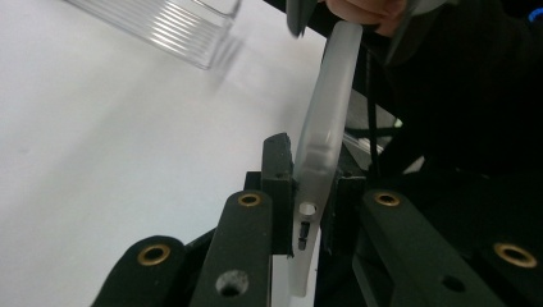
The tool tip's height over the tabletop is 6 inches.
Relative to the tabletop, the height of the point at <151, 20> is 0 inches.
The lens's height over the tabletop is 9 inches.
